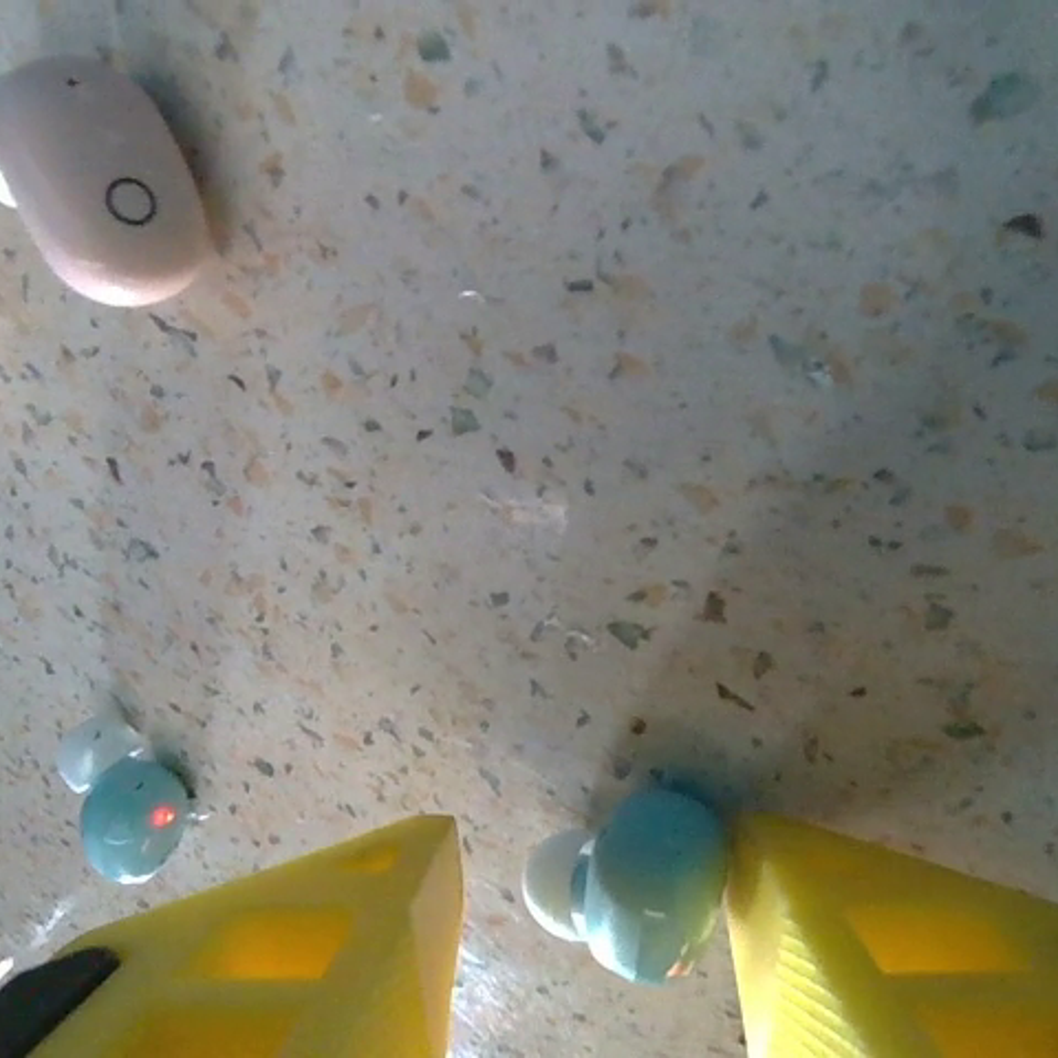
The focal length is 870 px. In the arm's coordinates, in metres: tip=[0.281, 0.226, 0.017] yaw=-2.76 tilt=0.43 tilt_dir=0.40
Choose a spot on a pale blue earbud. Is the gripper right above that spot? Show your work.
Pale blue earbud: at (633, 884)
Going straight down, the gripper lands at: (593, 858)
Gap right in the image: about 0.007 m
Gap up in the image: about 0.005 m (measured parallel to the ground, though from here the point appears below the landing spot)
Image right, in the arm's axes = (cos(yaw), sin(yaw)) = (cos(-2.76), sin(-2.76)) = (-0.928, -0.372)
Image up, in the arm's axes = (-sin(yaw), cos(yaw)) = (0.372, -0.928)
Move = gap right * image right + gap up * image up = 0.007 * (-0.928, -0.372) + 0.005 * (0.372, -0.928) = (-0.005, -0.007) m
Goal = tip + move = (0.281, 0.226) + (-0.005, -0.007) = (0.276, 0.219) m
Distance to move = sqrt((-0.005)^2 + (-0.007)^2) = 0.009 m
Lined up (within 0.02 m)? 0.009 < 0.02, so yes
